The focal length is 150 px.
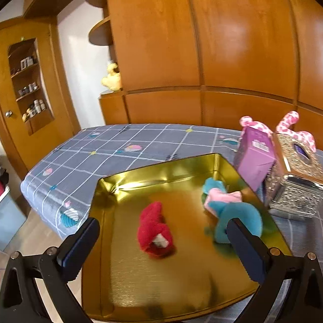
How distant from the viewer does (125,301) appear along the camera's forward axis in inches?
5.62

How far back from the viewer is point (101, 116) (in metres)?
1.563

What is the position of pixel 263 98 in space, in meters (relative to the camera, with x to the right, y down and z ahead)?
(0.378, -0.245, 0.440)

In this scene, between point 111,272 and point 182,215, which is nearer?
point 111,272

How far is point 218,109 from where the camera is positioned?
1.823 ft

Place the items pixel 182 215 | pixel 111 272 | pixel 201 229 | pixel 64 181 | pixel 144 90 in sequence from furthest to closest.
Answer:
pixel 144 90 → pixel 64 181 → pixel 182 215 → pixel 201 229 → pixel 111 272

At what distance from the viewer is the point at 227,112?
1.790 ft

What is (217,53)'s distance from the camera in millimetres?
428

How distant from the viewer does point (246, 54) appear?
0.379 metres

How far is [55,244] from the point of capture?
72.8 cm

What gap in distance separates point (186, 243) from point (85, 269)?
16.1 cm

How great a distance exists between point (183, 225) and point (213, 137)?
0.341 m

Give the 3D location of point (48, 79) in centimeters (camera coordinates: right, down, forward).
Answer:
(-129.7, -98.9, 121.7)

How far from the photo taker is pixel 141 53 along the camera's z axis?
0.540m

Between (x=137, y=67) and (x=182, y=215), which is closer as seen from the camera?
(x=182, y=215)

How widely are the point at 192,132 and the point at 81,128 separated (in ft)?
5.767

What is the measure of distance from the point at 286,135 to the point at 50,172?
764mm
